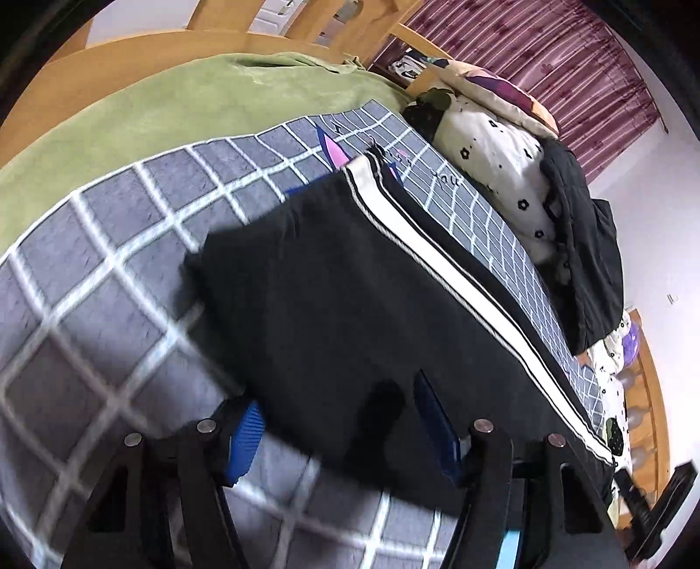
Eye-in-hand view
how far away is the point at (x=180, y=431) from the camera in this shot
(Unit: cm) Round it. 8 centimeters
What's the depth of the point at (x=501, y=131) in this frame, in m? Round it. 0.43 meters
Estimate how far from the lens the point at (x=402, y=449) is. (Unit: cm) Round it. 12 centimeters
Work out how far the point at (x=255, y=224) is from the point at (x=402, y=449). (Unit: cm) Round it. 14 centimeters
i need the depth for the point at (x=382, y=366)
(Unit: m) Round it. 0.14 meters
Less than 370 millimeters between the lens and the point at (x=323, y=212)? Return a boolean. True
